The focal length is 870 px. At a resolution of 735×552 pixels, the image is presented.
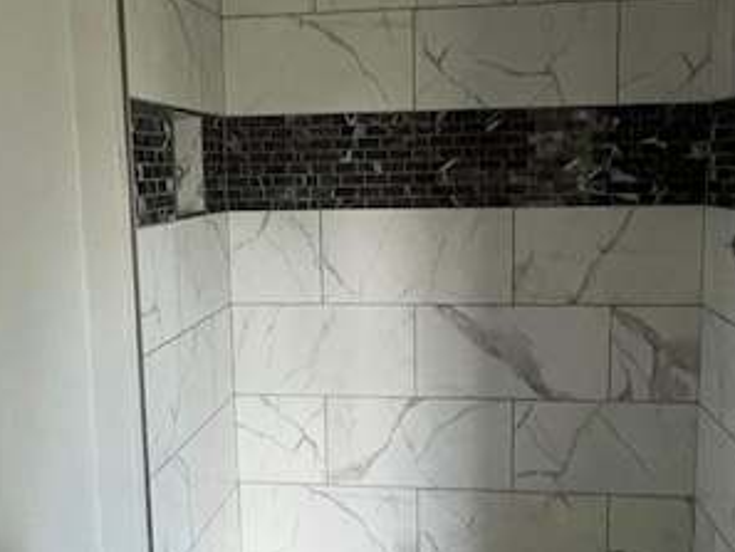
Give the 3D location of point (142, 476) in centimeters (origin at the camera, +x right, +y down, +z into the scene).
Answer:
(-50, 45, 193)

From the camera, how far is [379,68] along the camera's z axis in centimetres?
253

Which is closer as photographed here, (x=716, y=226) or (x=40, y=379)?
(x=40, y=379)

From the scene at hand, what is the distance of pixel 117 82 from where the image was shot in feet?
5.92

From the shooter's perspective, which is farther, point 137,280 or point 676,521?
point 676,521

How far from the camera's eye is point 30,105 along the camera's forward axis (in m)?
1.62

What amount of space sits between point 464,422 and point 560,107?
96cm

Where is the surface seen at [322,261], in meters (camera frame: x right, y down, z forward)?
(-0.14, -0.04, 2.62)

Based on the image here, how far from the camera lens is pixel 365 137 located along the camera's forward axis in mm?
2559

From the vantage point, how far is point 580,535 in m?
2.63

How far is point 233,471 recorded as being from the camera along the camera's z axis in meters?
2.69

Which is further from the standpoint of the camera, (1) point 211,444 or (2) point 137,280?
(1) point 211,444

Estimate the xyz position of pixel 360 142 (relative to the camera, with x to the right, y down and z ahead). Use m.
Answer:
(-0.02, -0.39, 2.56)

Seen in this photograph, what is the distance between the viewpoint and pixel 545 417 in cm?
259

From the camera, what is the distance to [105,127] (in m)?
1.80

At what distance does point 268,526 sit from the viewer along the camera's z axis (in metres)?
2.73

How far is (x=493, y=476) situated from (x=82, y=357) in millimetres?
1345

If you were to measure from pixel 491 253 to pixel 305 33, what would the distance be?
0.83 meters

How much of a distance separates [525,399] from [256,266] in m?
0.90

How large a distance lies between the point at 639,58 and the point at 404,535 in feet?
5.11

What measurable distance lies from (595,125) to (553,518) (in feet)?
3.81
